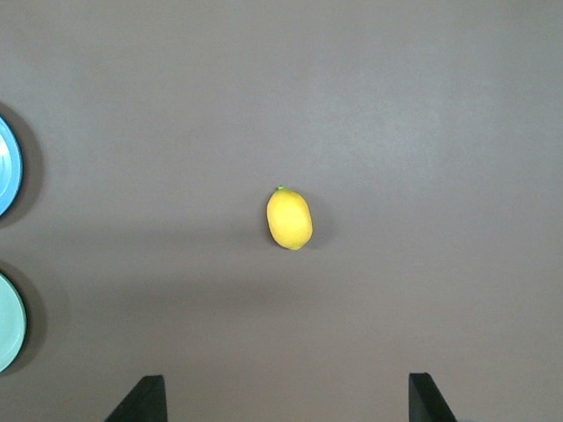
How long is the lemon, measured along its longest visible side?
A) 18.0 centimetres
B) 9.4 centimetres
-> B) 9.4 centimetres
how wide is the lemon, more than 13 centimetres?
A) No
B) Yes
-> A) No
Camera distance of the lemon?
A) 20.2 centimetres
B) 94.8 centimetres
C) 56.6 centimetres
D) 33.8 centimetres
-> C) 56.6 centimetres
